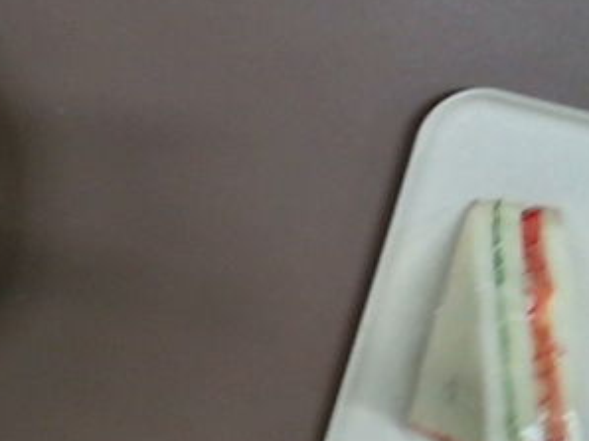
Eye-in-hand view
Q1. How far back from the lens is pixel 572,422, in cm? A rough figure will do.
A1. Approximately 36 cm.

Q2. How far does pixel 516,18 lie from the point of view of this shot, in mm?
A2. Approximately 421 mm.

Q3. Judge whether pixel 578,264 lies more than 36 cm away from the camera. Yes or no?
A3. Yes.

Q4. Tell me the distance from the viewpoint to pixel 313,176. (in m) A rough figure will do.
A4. Approximately 0.43 m.

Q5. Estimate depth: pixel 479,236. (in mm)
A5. Approximately 426 mm.

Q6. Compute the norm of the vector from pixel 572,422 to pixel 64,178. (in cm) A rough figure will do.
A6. Approximately 29 cm.

